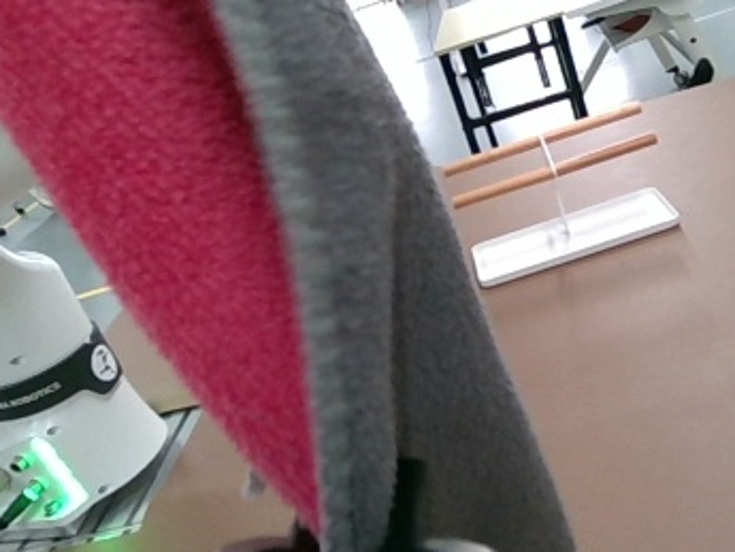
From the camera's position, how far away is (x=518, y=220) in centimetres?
107.5

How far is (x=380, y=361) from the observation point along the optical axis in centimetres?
12.6

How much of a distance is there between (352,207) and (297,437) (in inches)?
1.39

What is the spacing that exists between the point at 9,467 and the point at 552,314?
54.2 cm

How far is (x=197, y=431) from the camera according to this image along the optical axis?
2.952 ft

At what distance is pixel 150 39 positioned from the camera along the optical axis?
0.113m

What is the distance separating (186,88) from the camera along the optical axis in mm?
115

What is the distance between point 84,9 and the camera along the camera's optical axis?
0.111m

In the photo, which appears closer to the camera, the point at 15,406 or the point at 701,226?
the point at 15,406

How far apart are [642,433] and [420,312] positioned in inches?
21.70

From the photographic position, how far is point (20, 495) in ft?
2.660

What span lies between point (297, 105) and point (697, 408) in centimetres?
60.7

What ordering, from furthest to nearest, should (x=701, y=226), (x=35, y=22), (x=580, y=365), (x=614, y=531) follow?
1. (x=701, y=226)
2. (x=580, y=365)
3. (x=614, y=531)
4. (x=35, y=22)

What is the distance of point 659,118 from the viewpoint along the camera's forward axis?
122.4cm

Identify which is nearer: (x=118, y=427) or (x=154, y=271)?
(x=154, y=271)

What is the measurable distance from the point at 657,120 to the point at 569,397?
662 mm

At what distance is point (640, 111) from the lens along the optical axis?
1273mm

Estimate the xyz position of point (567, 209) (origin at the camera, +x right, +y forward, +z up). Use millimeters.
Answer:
(260, 1050, 86)

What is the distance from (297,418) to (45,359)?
717 millimetres

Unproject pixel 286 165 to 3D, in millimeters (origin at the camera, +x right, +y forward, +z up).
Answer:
(-11, 115, 16)

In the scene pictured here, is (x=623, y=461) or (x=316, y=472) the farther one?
(x=623, y=461)

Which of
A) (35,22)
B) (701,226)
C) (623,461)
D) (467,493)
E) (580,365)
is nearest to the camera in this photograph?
(35,22)

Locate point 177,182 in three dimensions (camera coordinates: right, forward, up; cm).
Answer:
(-2.6, 11.7, 1.3)
